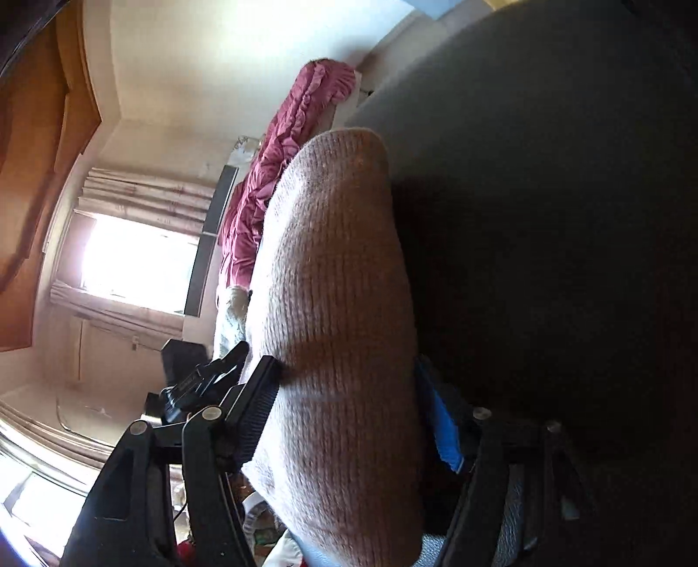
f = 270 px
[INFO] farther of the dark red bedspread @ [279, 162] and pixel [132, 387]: pixel [132, 387]
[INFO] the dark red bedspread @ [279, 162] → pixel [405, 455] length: 4.2 feet
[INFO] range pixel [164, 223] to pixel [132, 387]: 6.5 feet
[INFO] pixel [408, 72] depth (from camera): 0.7 feet
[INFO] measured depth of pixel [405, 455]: 0.3 feet
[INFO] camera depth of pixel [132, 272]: 7.9 feet
